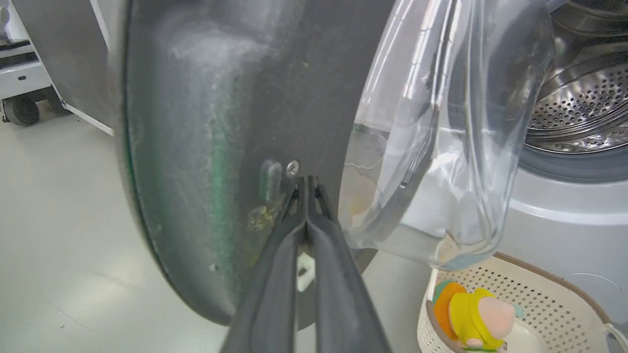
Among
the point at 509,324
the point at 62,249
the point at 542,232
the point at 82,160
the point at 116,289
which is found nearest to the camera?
the point at 509,324

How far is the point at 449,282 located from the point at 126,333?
2.384 feet

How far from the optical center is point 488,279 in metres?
0.503

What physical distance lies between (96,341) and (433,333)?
0.690m

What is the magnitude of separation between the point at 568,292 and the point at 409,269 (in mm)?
306

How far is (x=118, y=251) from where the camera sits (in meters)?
0.685

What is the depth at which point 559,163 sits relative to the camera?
409 mm

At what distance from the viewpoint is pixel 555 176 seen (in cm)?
41.4

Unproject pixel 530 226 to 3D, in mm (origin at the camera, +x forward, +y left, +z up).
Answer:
(461, -442, -113)

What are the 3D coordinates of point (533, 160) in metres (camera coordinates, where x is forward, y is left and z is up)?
(0.426, -0.413, 0.020)

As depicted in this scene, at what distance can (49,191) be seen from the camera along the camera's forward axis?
0.897 meters

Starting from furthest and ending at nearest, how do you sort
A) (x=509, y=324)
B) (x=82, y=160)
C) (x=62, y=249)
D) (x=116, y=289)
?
1. (x=82, y=160)
2. (x=62, y=249)
3. (x=116, y=289)
4. (x=509, y=324)

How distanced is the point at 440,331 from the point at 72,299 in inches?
32.75

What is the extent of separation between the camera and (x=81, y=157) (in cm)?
99.6

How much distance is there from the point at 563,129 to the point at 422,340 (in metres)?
0.468

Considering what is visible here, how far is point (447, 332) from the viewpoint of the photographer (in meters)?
0.433

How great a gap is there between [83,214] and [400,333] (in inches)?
41.31

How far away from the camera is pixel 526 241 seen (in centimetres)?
48.0

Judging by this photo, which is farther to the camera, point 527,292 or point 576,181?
point 527,292

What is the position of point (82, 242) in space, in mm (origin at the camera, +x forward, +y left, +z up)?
(706, 698, -220)

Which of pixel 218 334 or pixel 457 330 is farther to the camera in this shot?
pixel 218 334

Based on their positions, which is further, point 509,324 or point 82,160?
point 82,160

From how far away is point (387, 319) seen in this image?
52.4 centimetres
